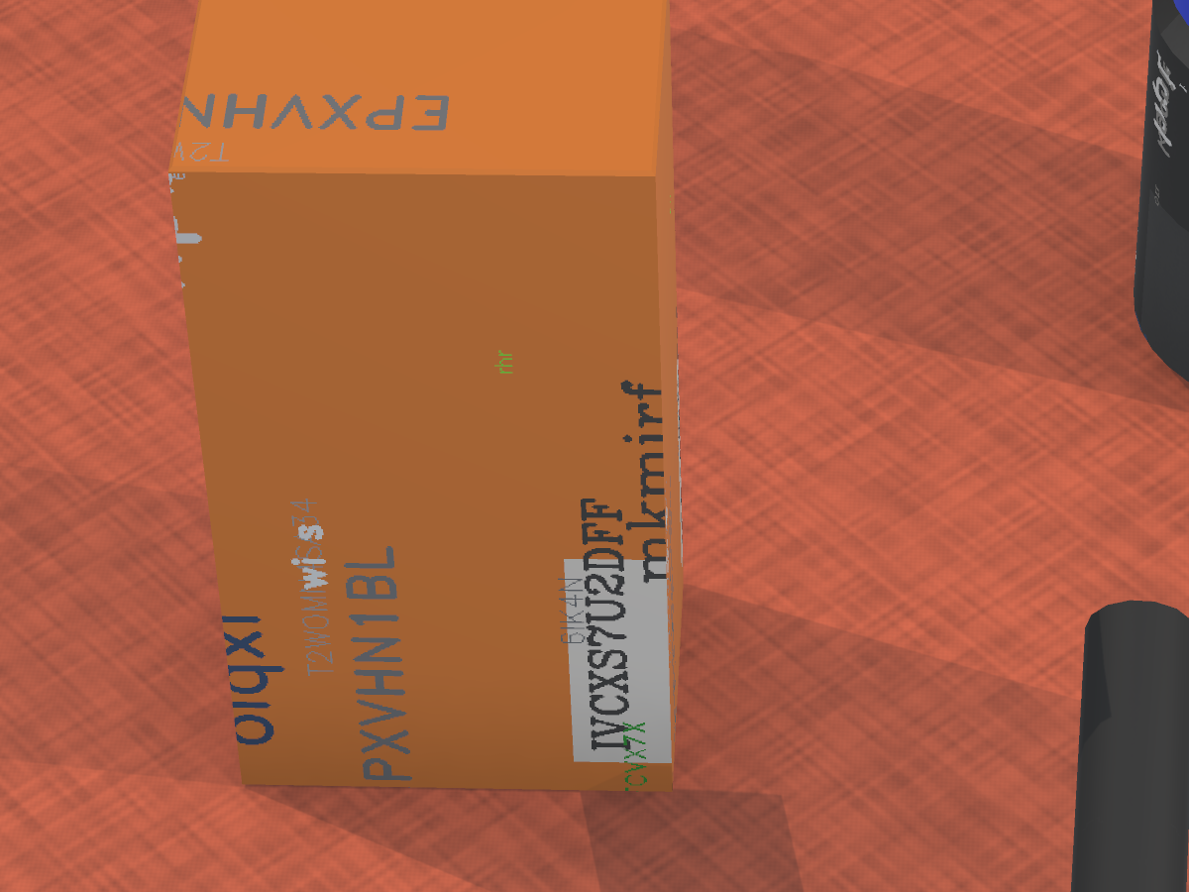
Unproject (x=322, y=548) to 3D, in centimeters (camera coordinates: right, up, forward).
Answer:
(-5.5, -2.1, 95.4)

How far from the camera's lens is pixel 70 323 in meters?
1.114

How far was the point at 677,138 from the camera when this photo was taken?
1156mm

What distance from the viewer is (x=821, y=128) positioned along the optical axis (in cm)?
115.7

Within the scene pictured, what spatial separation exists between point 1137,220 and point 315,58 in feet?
0.943

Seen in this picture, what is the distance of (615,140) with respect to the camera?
2.915ft

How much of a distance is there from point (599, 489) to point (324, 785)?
4.25 inches

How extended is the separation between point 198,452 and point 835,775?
0.176 m

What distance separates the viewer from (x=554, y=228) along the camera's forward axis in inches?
35.11

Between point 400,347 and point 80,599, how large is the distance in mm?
162

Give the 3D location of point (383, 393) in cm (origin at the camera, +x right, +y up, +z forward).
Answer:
(-4.1, 1.0, 92.4)

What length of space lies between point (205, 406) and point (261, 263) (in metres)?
0.040

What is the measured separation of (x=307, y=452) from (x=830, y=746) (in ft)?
0.473

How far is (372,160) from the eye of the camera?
0.886 meters

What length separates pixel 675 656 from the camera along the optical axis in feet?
3.297

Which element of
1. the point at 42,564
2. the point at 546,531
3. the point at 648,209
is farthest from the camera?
the point at 42,564

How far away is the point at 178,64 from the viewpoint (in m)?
1.183

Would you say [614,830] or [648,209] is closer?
[648,209]

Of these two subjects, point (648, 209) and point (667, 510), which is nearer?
point (648, 209)

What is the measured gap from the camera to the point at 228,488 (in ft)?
3.097

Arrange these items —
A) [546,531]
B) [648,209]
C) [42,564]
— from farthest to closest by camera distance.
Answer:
[42,564], [546,531], [648,209]

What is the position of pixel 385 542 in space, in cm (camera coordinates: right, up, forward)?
(-4.2, -1.9, 95.2)

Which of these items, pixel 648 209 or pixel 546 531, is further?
pixel 546 531
